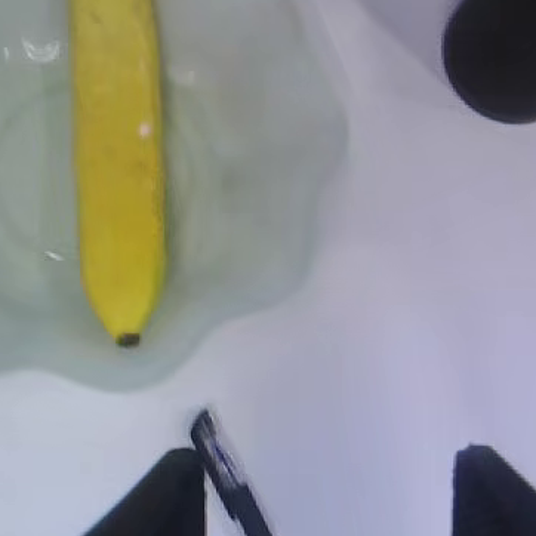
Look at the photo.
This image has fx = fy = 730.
Need the left-right offset of the pen holder located at column 529, row 39 wrt the fingertips. Answer: Relative to the jaws, the side-to-side position of the pen holder located at column 529, row 39 is 8.9 centimetres right.
Need the left-right offset of the banana located at column 114, row 36 wrt the fingertips. Answer: Relative to the jaws, the side-to-side position of the banana located at column 114, row 36 is 9.2 centimetres left.
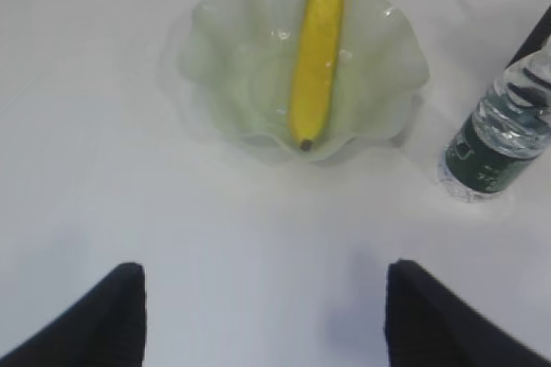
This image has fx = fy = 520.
Need the left-right offset of the pale-green ruffled plate located at column 237, row 57 wrt the fingertips. Answer: Relative to the jaws, the side-to-side position of the pale-green ruffled plate located at column 237, row 57 is 2.5 centimetres left.
Need the left-right offset of the bottle located at column 530, row 102 wrt the fingertips. Answer: Relative to the jaws, the side-to-side position of the bottle located at column 530, row 102 is 17.9 centimetres right.
